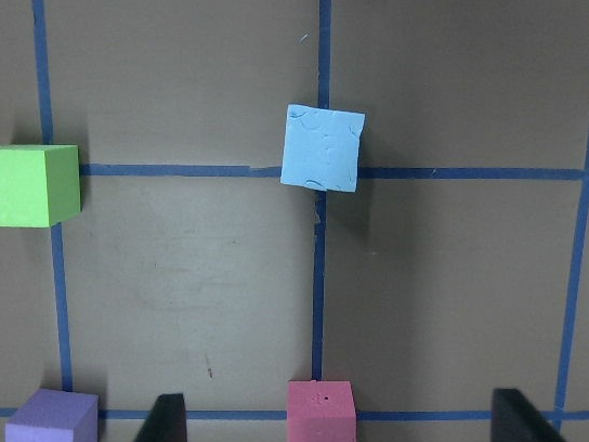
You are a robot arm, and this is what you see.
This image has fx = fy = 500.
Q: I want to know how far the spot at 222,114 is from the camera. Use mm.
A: 438 mm
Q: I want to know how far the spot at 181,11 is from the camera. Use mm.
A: 422 mm
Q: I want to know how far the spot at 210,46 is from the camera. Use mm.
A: 428 mm
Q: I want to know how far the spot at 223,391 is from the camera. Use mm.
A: 489 mm
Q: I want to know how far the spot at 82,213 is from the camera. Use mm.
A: 455 mm
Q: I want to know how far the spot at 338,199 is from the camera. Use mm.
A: 453 mm
